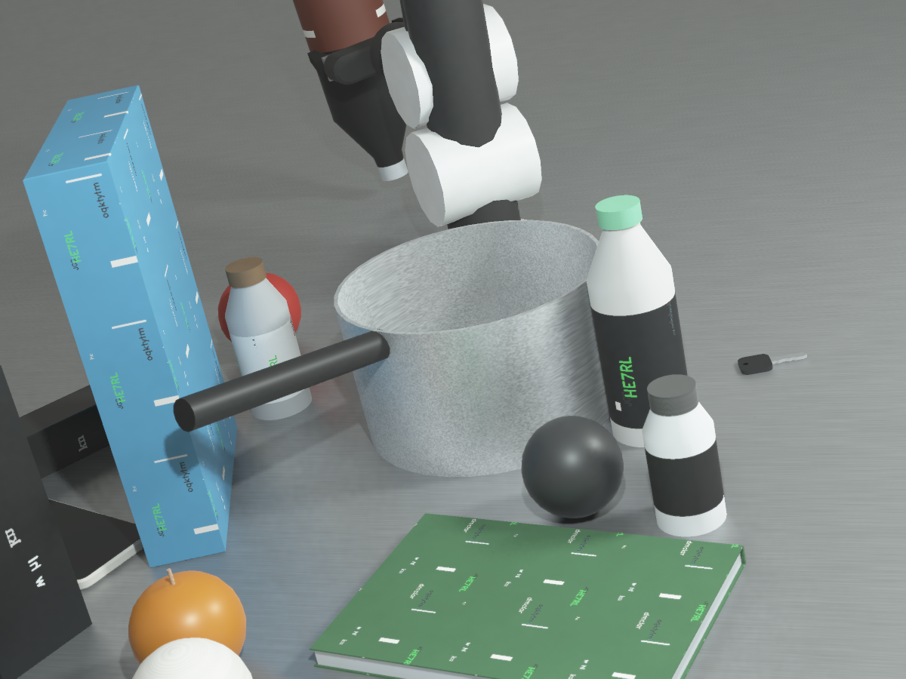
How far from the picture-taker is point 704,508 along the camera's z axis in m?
0.954

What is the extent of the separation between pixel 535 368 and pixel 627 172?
59.1 cm

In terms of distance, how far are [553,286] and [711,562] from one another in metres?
0.353

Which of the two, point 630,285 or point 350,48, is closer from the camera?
point 630,285

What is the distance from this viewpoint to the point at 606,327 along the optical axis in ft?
3.424

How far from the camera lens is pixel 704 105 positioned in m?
1.751

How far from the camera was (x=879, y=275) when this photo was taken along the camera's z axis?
4.109 ft

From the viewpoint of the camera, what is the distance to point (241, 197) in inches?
70.11

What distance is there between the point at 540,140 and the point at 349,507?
77.7 centimetres

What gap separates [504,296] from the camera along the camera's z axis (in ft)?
4.040

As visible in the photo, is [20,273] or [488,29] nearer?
[488,29]

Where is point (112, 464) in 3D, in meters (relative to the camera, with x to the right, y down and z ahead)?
(-0.269, 0.099, 1.214)

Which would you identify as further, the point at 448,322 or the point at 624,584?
the point at 448,322

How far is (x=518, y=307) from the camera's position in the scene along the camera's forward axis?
123.2cm

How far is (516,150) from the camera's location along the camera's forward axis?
133.5 cm

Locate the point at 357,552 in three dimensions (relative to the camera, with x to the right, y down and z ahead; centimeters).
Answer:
(-6.4, 14.2, 102.2)

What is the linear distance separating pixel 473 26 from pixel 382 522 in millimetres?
458
